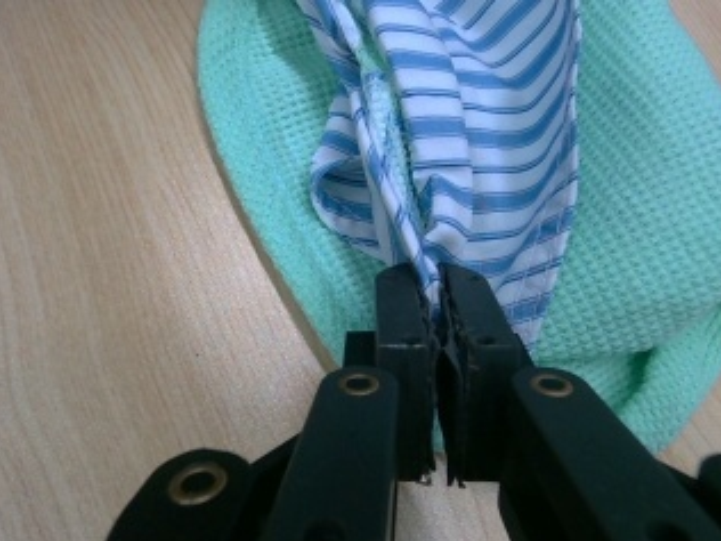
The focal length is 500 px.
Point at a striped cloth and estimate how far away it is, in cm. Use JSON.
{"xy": [443, 163], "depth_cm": 9.8}
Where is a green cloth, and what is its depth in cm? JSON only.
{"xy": [699, 231], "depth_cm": 12.2}
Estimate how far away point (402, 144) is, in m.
0.099
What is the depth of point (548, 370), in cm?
7.3
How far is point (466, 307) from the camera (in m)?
0.084
